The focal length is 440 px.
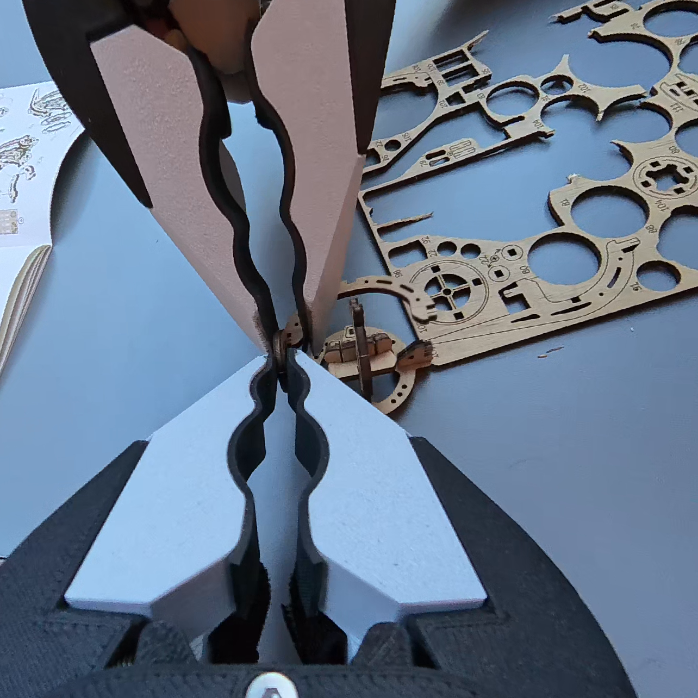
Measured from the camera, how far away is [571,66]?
24.2 centimetres

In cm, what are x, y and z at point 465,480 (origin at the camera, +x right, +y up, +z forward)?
(2.2, -2.6, 8.7)

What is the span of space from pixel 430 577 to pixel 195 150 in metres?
0.121

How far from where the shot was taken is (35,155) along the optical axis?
240mm

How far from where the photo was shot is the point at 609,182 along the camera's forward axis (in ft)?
0.661

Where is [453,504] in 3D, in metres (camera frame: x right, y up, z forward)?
(0.018, -0.029, 0.081)

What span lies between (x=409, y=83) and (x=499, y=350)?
0.157m

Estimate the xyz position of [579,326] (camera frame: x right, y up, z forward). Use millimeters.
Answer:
(81, 6, 174)

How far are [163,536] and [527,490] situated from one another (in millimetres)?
119

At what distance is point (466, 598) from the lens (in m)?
0.064

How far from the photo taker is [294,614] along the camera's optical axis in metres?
0.130

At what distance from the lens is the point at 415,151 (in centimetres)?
22.7

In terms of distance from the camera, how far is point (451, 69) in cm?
24.8

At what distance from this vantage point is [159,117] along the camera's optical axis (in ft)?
0.394

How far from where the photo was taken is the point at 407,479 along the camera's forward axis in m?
0.085
